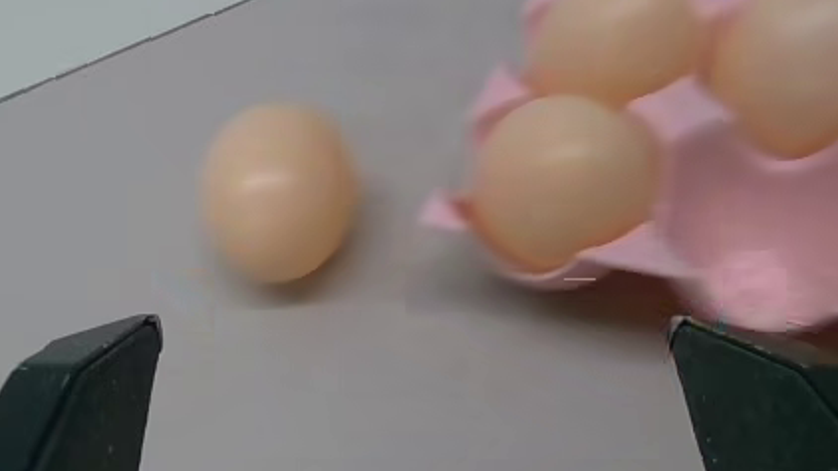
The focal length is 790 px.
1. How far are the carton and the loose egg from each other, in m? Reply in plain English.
Around 0.103m, point to point.
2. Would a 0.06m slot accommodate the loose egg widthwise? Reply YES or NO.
YES.
